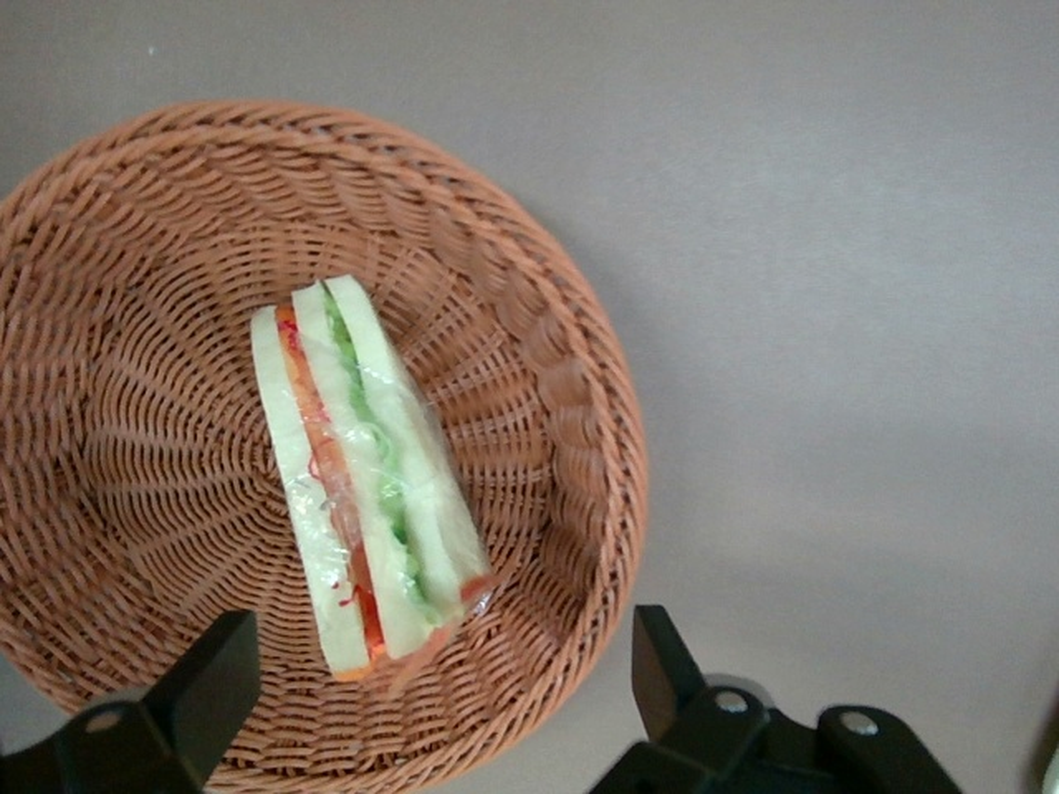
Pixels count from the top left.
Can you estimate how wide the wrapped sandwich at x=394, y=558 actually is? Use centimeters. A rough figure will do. 6 cm
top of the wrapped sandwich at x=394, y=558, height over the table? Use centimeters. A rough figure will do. 11 cm
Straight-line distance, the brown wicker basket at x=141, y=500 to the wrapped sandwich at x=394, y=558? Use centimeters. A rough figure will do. 17 cm
